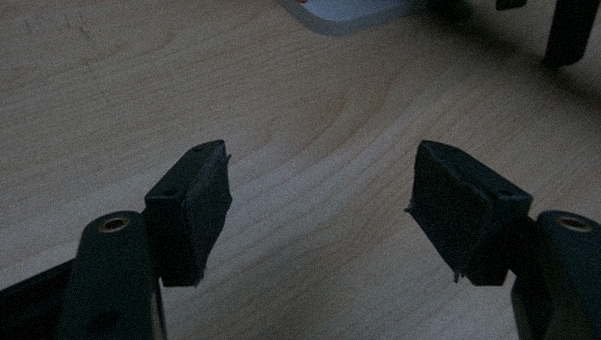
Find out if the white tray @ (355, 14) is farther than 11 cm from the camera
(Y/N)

Y.

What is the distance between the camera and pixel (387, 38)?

23.3 cm.

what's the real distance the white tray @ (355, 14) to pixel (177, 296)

21.5 cm.

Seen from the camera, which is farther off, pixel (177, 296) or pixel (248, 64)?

Pixel (248, 64).

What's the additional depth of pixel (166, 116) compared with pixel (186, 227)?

9.1 cm.

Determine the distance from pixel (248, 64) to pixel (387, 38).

11.2 cm.

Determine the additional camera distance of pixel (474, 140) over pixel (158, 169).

4.0 cm.

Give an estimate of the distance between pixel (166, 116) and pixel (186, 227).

10.9 cm.

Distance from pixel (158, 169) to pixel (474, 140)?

17.6 cm.

